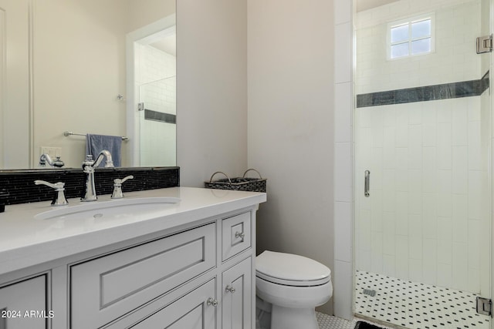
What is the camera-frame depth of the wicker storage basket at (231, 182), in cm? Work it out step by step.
Opposite edges: (204, 182), (266, 186)
Physical span parallel to the image plane ~ 39.2 cm
Span in pixels = sqrt((266 - 204)**2 + (186 - 182)**2) = 62 px
Focal length ~ 260 px
Depth = focal length * physical span / span in pixels = 260 * 39.2 / 62 = 164.4 cm
